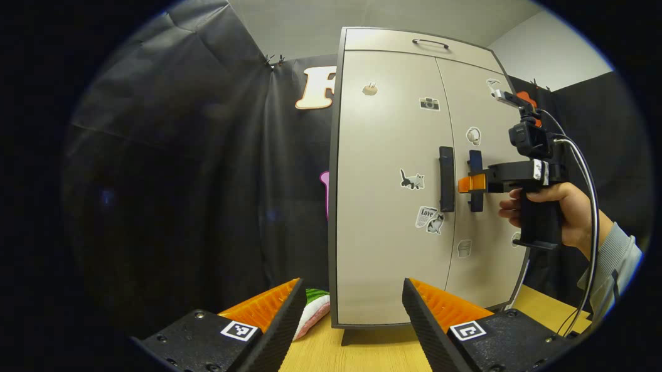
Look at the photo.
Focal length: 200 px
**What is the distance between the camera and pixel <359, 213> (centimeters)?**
~37.9 centimeters

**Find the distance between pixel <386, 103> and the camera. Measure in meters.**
~0.385 meters

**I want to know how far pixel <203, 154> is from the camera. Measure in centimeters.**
~51.8 centimeters

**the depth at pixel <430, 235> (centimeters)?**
~35.7 centimeters

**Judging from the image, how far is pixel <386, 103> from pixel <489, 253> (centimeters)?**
~44.7 centimeters

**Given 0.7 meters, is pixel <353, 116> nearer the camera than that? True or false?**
True

